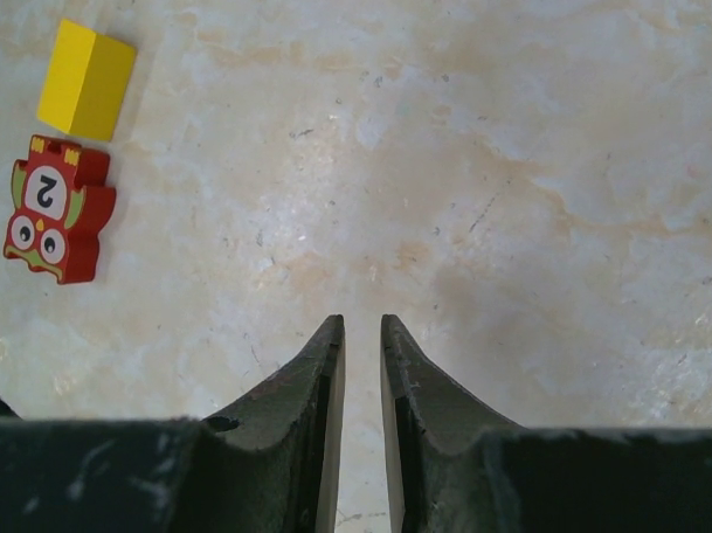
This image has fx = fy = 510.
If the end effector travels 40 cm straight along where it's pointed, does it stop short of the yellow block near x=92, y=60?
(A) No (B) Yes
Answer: A
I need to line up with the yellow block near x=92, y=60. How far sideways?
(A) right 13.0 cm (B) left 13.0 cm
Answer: B
